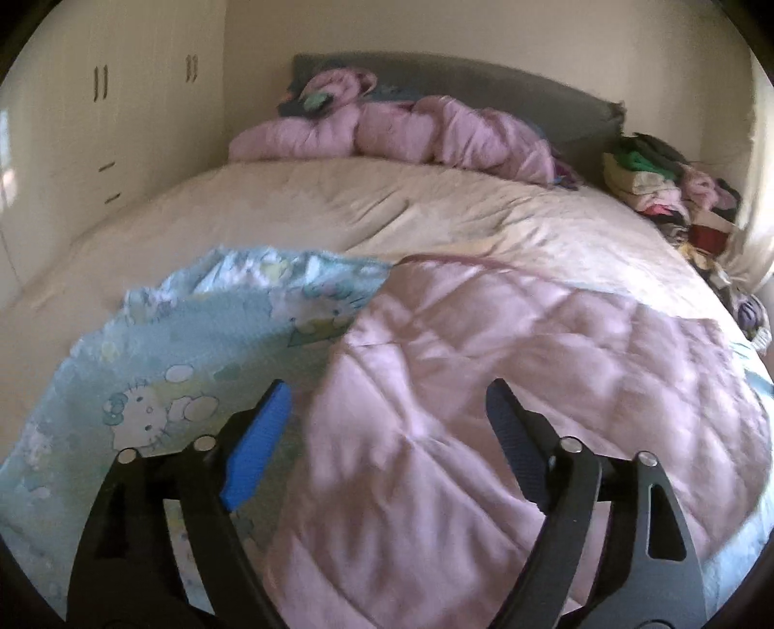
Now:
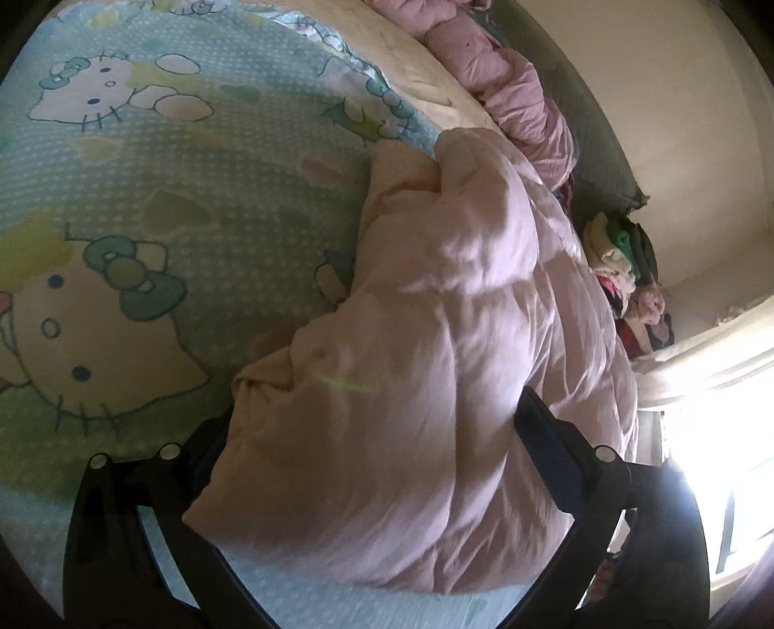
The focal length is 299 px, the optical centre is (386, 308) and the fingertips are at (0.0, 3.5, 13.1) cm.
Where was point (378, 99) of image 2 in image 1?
[319, 299]
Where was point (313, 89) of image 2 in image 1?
[269, 334]
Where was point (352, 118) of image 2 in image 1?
[308, 333]
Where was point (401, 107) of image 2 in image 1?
[340, 290]
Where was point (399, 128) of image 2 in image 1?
[352, 306]
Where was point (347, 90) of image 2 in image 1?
[293, 311]
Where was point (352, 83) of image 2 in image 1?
[293, 301]
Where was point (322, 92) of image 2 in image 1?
[277, 331]
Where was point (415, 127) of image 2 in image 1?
[362, 293]
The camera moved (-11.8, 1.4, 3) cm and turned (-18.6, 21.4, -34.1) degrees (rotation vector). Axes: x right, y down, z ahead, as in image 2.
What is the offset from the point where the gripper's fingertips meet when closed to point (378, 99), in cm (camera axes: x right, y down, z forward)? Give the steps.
Same point in image 1: (319, 299)
Lens distortion: large, but it mostly cancels out here
Without the rotation = (319, 299) rotated by (18.6, -21.4, 34.1) degrees = (233, 105)
Shift in x = 233 - 378 = -145 px
Pixels from centre = 233 - 386 = -153 px
Depth = (focal length × move right - pixels from centre × move ahead) / shift = (299 × (-11.8) - (-153) × 3) / (-145) = (-3528.2 - (-459)) / (-145) = -3069.2 / (-145) = 21.2 cm
Right of the camera ≈ -0.7 cm
Down from the camera ≈ -18.0 cm
Offset = (right, down, depth) - fingertips = (-0.7, -18.0, 21.2) - (0.0, 3.5, 13.1) = (-0.7, -21.5, 8.1) cm
Between the fingers? no
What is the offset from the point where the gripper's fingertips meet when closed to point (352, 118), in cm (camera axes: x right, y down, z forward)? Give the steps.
Same point in image 1: (308, 333)
Lens distortion: large, but it mostly cancels out here
Without the rotation = (308, 333) rotated by (18.6, -21.4, 34.1) degrees = (198, 134)
Shift in x = 198 - 352 = -154 px
Pixels from centre = 198 - 386 = -188 px
Depth = (focal length × move right - pixels from centre × move ahead) / shift = (299 × (-11.8) - (-188) × 3) / (-154) = (-3528.2 - (-564)) / (-154) = -2964.2 / (-154) = 19.2 cm
Right of the camera ≈ -2.6 cm
Down from the camera ≈ -14.3 cm
Offset = (right, down, depth) - fingertips = (-2.6, -14.3, 19.2) - (0.0, 3.5, 13.1) = (-2.6, -17.8, 6.1) cm
Between the fingers? no
